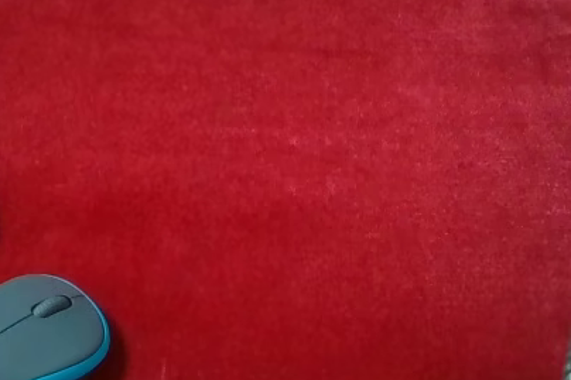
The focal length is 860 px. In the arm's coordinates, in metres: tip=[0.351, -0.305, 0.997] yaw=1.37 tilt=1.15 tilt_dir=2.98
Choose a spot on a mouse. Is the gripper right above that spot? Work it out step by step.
Mouse: pixel (12, 365)
Going straight down, the gripper lands: below the picture
Error right in the picture ~ -0.092 m
Error up in the picture ~ 0.113 m
Picture right, in the arm's axes = (cos(yaw), sin(yaw)) = (cos(1.37), sin(1.37)) = (0.199, 0.980)
Picture up, in the arm's axes = (-sin(yaw), cos(yaw)) = (-0.980, 0.199)
Move = error right * picture right + error up * picture up = -0.092 * (0.199, 0.980) + 0.113 * (-0.980, 0.199) = (-0.129, -0.068) m
New position = tip + move = (0.351, -0.305) + (-0.129, -0.068) = (0.222, -0.373) m
Length of the move = sqrt((-0.129)**2 + (-0.068)**2) = 0.146 m
Lined up (within 0.02 m)? 0.146 >= 0.02, so no
